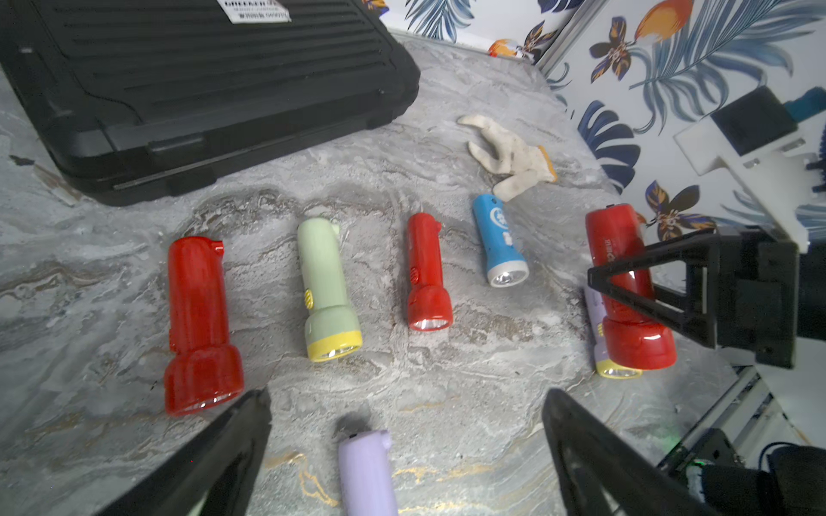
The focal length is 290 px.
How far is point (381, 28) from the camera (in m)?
0.381
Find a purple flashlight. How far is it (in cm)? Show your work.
Position in the image: (364, 469)
Edge pixels: (339, 476), (392, 472)
Size in the image = sqrt((392 - 339)^2 + (476 - 472)^2) = 53 px
Physical size ≈ 3.8 cm
Distance from the camera = focal length * physical size / size in the image = 290 * 3.8 / 53 = 20.8 cm
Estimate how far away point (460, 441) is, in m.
0.272
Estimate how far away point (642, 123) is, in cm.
61.4
